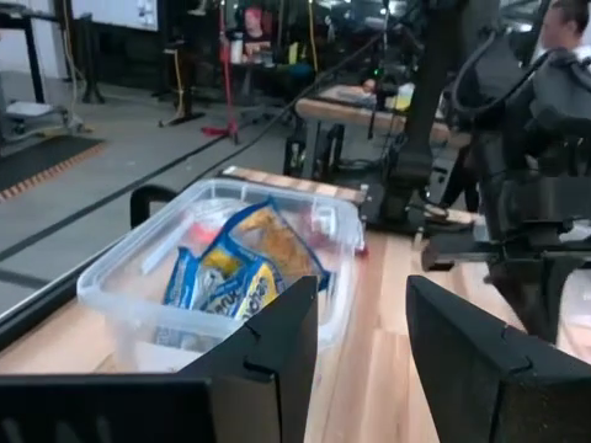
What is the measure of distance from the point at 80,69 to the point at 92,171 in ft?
7.851

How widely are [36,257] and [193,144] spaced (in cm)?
236.2

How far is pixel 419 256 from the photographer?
713 mm

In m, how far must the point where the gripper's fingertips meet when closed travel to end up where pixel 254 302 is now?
0.270

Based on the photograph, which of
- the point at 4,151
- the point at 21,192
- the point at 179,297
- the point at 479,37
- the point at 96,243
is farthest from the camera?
the point at 4,151

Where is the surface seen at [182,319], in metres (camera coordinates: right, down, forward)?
(-0.074, 0.065, 0.269)

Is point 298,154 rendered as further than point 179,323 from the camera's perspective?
Yes

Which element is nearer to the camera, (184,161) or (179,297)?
(179,297)

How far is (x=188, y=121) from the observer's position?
5005mm

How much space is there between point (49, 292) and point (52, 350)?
0.276 ft

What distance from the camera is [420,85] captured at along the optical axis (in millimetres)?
623

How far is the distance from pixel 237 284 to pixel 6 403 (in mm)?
381

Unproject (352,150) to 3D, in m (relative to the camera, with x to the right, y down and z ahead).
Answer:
(0.495, -0.607, 3.410)

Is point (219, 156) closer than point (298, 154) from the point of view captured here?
No

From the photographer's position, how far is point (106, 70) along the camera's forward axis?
5371 millimetres

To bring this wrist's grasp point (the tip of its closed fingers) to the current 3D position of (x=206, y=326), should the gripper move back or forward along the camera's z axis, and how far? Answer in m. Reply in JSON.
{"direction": "forward", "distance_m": 0.158}

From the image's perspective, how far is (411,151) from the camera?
0.684 m

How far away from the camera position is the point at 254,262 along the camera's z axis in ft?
1.354

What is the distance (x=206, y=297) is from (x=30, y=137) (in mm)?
4258

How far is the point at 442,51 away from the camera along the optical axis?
0.586 m

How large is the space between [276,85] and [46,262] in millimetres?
3304

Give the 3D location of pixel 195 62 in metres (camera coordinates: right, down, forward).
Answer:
(-1.184, -1.893, 4.834)

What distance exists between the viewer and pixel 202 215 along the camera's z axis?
0.473 m

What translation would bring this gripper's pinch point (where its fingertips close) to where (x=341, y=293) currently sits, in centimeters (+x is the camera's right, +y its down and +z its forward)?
(1.8, 3.7, 20.4)

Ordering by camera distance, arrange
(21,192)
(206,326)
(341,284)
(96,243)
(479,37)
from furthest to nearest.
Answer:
1. (21,192)
2. (96,243)
3. (479,37)
4. (341,284)
5. (206,326)

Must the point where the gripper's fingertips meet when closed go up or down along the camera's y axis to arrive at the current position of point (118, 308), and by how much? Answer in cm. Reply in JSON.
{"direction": "down", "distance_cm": 3.9}

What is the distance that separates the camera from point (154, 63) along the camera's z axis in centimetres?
521.1
